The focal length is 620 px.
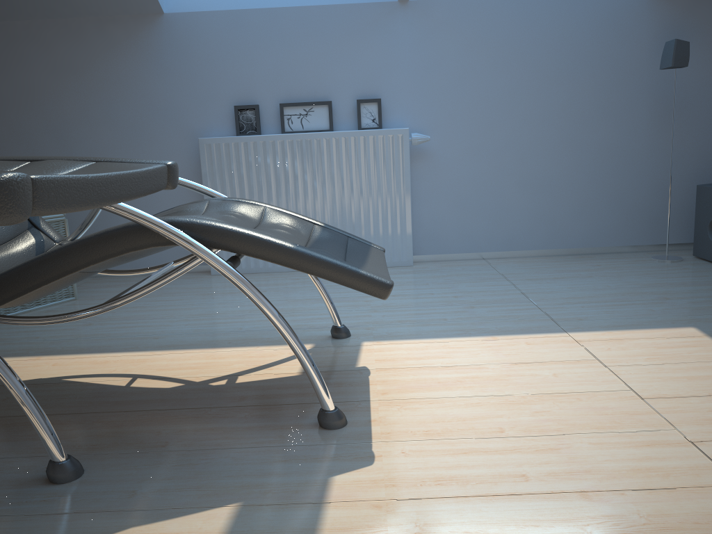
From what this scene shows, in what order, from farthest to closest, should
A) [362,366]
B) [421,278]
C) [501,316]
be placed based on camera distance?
[421,278]
[501,316]
[362,366]

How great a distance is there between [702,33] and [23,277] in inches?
145

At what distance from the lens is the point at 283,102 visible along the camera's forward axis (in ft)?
11.8

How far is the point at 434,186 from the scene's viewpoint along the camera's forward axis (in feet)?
12.1

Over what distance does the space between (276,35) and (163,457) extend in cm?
272

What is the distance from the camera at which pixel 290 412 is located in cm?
168

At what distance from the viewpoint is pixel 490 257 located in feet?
12.3

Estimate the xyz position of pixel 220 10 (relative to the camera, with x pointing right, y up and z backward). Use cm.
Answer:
(-77, 146, -349)

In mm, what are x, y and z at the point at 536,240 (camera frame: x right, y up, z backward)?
(1093, 162, -3735)

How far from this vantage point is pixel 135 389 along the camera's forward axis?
1.91m

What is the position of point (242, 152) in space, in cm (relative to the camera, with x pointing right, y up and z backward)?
(-65, 65, -352)

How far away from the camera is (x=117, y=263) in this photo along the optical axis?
1.75 m

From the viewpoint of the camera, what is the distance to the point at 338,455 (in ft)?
4.71

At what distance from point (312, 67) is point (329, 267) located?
2.29 metres

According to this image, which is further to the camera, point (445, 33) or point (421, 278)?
point (445, 33)

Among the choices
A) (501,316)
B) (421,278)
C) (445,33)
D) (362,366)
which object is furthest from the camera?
(445,33)

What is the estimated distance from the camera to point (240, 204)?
207 cm

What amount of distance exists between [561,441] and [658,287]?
5.61 ft

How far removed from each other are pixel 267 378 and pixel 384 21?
2.38m

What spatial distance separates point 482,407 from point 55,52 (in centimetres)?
322

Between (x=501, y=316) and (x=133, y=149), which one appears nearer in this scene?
(x=501, y=316)

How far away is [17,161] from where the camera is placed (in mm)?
1138

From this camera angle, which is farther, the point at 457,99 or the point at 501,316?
the point at 457,99
